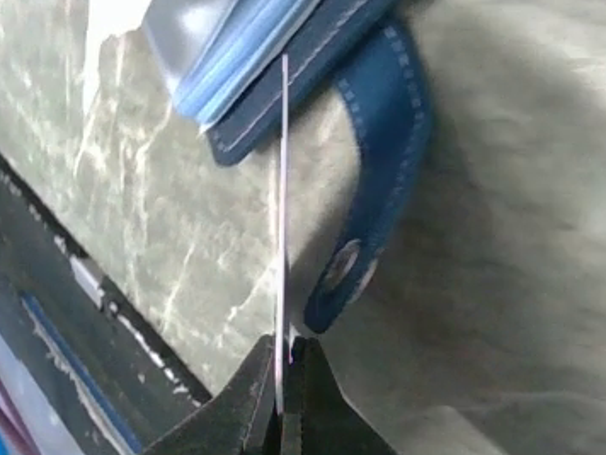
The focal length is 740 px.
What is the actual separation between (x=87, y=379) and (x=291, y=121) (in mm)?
219

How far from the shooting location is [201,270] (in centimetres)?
21.6

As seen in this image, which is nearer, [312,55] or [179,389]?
[312,55]

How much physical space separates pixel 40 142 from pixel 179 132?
0.12m

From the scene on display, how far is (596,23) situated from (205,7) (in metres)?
0.08

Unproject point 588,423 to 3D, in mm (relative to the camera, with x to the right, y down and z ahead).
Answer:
(47, 32, 118)

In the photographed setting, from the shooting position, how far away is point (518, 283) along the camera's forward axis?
0.12m

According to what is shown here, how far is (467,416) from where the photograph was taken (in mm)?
141

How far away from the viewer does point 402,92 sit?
127 millimetres

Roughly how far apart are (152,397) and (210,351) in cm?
6.2

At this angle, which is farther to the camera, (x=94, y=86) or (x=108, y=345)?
(x=108, y=345)

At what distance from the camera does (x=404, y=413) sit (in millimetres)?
157

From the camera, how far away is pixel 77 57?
250 millimetres

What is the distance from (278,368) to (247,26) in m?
0.06

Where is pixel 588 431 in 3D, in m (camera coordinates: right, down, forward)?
(0.047, 0.033, 0.119)

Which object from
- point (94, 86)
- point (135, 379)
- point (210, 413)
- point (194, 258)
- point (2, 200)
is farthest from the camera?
point (2, 200)

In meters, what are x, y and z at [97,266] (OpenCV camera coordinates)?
(-0.081, 0.016, 0.294)

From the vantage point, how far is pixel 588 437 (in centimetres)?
11.9

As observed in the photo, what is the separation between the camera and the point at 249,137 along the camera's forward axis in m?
0.16

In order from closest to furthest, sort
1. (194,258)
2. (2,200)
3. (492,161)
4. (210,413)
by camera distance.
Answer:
1. (210,413)
2. (492,161)
3. (194,258)
4. (2,200)

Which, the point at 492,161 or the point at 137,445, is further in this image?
the point at 137,445

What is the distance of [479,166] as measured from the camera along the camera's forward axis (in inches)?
4.85
